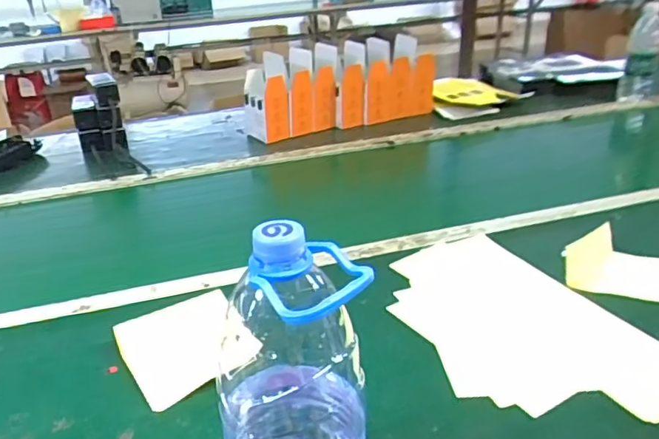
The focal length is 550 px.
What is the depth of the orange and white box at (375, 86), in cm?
125.9
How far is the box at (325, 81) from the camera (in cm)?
126.8
